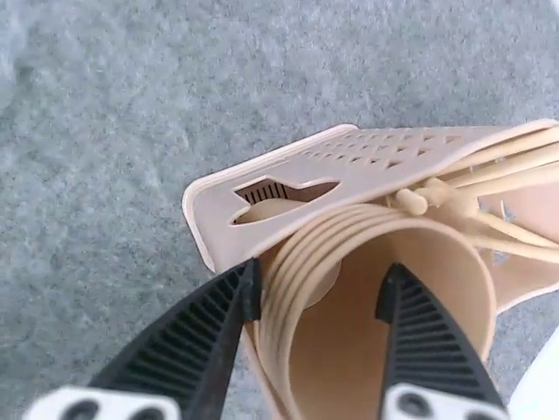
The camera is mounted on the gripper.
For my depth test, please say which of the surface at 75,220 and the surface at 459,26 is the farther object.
The surface at 459,26
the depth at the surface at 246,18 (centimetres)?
26.0 cm
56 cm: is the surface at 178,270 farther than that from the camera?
Nope
